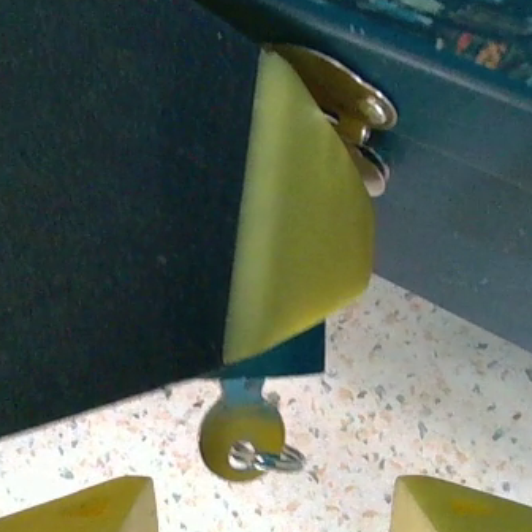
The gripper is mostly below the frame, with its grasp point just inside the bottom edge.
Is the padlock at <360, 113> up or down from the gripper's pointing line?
up
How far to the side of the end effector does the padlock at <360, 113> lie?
right: 1.2 centimetres
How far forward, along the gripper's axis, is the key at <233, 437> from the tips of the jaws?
0.8 centimetres
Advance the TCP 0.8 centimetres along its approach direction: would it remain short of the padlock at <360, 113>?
yes
